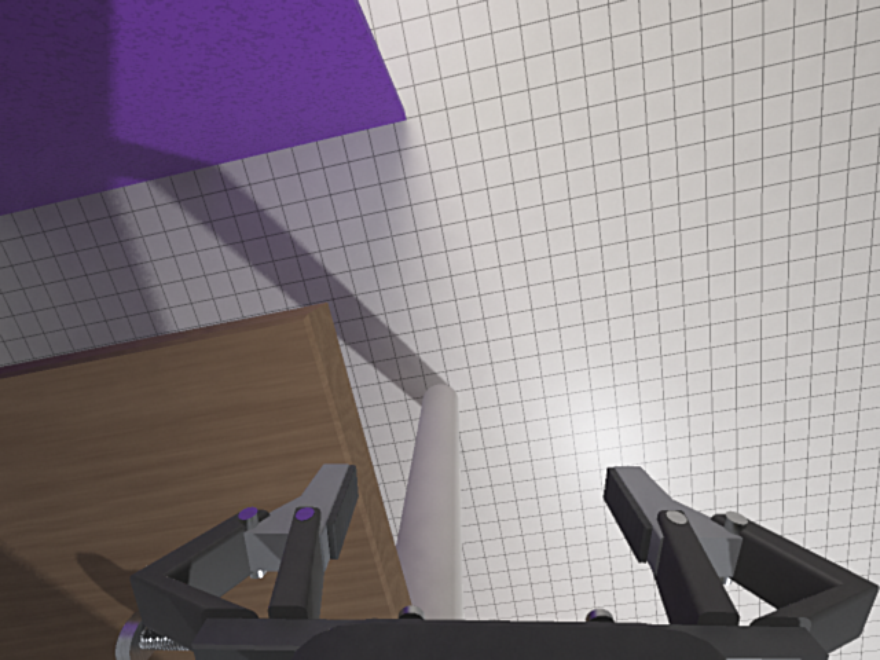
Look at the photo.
Input: What is the Euclidean distance from the gripper fingertips to the bolt? Measure in cm. Digits only.
Output: 20.0
Input: Say whether the spot at [135, 396] is less than 20 cm from the pincer tips. True or false?
Output: true
Input: distance from fingertips to the spot at [446, 556]? Measure in cm. Digits only.
Output: 40.8
